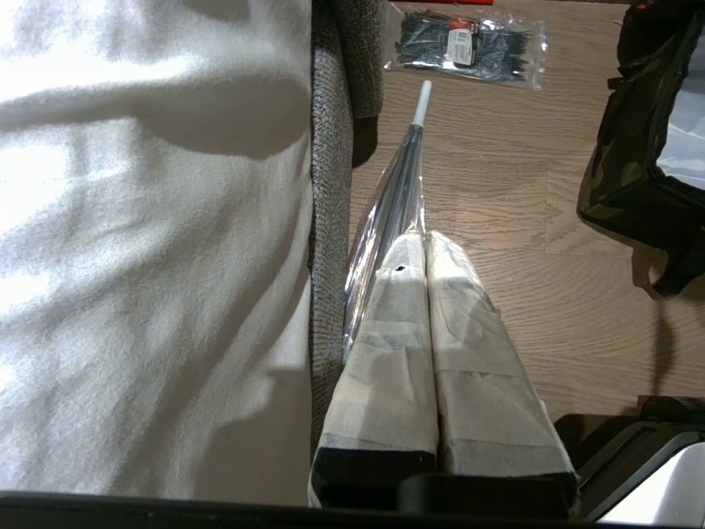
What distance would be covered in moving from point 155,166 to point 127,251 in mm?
24

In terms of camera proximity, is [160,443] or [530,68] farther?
[530,68]

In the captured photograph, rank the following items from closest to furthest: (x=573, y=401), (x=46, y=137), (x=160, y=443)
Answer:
(x=46, y=137) → (x=160, y=443) → (x=573, y=401)

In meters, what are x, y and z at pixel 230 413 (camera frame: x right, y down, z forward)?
(-0.045, 0.055, 0.177)

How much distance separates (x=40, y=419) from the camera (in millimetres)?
93

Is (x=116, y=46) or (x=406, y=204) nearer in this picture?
(x=116, y=46)

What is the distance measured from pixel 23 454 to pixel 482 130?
65.5 cm

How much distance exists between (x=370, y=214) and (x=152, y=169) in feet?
1.73

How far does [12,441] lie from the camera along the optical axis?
0.09m

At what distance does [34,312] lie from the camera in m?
0.09

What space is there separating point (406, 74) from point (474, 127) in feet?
0.40

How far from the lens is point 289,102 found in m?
0.24

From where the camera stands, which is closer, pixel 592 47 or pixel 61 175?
pixel 61 175

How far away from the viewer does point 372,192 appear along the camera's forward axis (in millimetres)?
655

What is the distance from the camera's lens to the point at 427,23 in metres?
0.67

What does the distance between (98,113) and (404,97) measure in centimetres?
60.6

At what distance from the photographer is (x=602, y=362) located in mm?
606

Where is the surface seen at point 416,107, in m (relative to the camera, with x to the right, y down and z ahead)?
(0.089, -0.216, 0.654)

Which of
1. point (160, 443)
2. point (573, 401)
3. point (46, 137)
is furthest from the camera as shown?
point (573, 401)

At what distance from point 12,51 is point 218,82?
2.47 inches

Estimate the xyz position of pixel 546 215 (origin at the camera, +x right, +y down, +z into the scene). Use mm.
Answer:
(265, -67, 635)

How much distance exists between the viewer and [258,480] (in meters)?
0.19

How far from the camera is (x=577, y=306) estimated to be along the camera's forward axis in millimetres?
617
